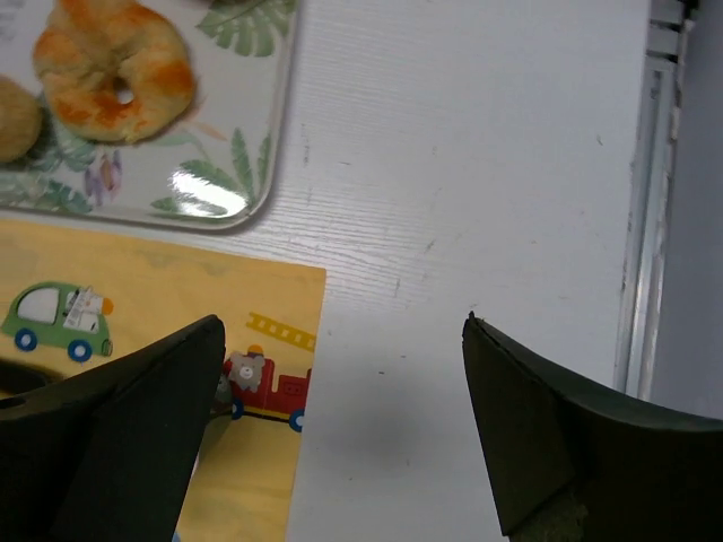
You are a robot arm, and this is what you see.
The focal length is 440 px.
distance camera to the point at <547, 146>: 368 millimeters
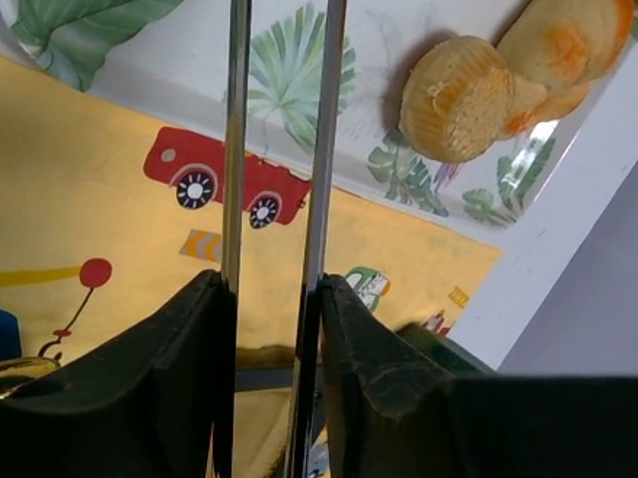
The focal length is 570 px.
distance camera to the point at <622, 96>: 553 millimeters
